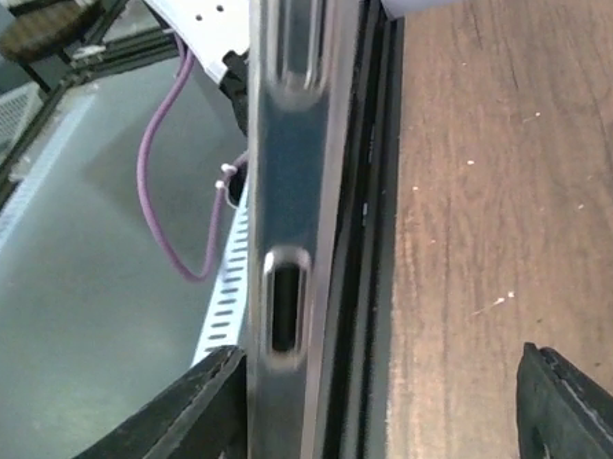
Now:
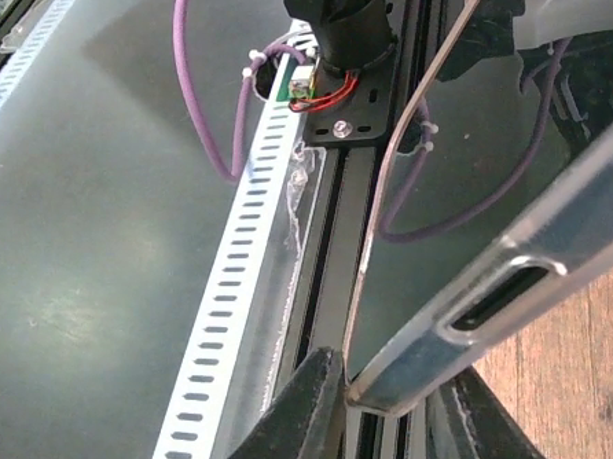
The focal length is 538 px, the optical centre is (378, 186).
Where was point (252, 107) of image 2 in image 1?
[225, 215]
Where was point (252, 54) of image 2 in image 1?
[224, 167]
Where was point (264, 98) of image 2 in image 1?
[235, 205]
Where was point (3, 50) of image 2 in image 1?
[12, 178]
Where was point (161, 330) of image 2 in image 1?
hidden
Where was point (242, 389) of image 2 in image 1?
out of view
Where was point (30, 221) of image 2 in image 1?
[37, 333]
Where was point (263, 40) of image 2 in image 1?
[234, 153]
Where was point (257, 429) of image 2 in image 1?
on the gripper
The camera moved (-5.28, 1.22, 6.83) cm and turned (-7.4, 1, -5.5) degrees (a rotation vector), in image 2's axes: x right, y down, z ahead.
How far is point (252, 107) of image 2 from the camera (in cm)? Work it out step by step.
Match in image 1: (225, 215)
Lens distortion: small
Without the rotation = (225, 215) rotated by (7.4, -1, 5.5) degrees = (216, 130)
Shift in x = 216 - 252 = -36 px
Pixels from centre = 216 - 378 = -162 px
Depth = (focal length · move right - pixels from centre · move ahead) / shift = (538 · (-5.28) - (-162) · 6.83) / (-36) = (-2840.64 - (-1106.46)) / (-36) = -1734.18 / (-36) = 48.2 cm
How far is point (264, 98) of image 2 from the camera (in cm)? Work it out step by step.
Match in image 1: (235, 205)
Lens distortion: small
Without the rotation = (235, 205) rotated by (7.4, -1, 5.5) degrees = (226, 121)
Shift in x = 226 - 264 = -38 px
Pixels from centre = 226 - 378 = -152 px
Depth = (focal length · move right - pixels from centre · move ahead) / shift = (538 · (-5.28) - (-152) · 6.83) / (-38) = (-2840.64 - (-1038.16)) / (-38) = -1802.48 / (-38) = 47.4 cm
